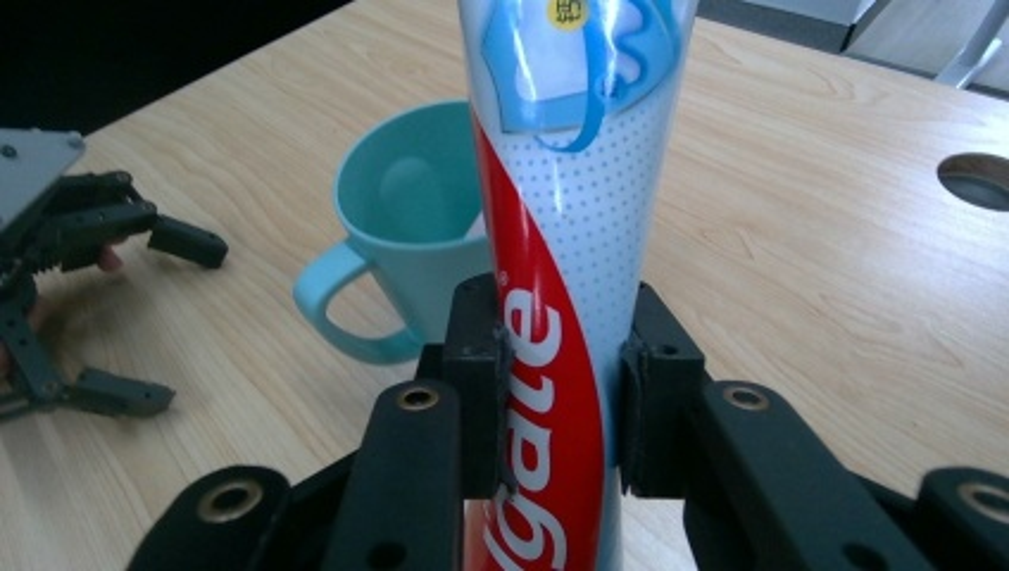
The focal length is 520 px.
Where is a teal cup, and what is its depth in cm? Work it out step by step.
Position in the image: (408, 179)
Opposite edges: (361, 357), (460, 99)
Apparent size = √((460 - 361)² + (357 - 99)²) = 276 px
Actual size ≈ 11.9 cm
Distance from the camera = focal length × actual size / apparent size = 520 × 11.9 / 276 = 22.4 cm
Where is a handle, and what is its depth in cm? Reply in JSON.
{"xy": [339, 267], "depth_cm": 18.5}
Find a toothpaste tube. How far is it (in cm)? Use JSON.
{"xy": [572, 63], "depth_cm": 6.5}
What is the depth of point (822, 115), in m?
0.345
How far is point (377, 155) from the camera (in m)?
0.223
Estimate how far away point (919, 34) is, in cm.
140.2
